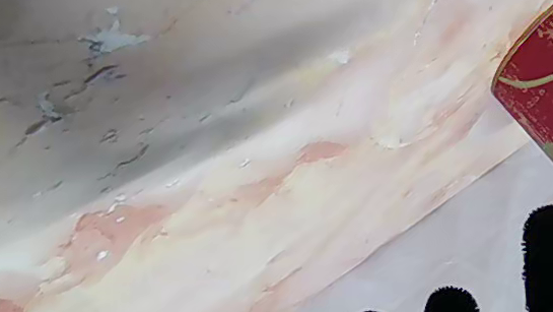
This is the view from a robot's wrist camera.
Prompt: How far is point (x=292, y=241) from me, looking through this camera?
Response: 13.5 in

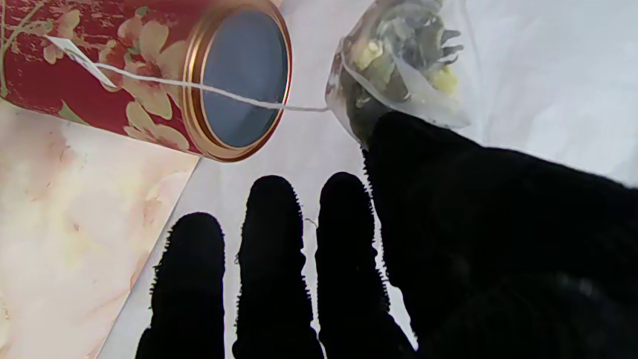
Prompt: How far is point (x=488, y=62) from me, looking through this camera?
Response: 16.4 in

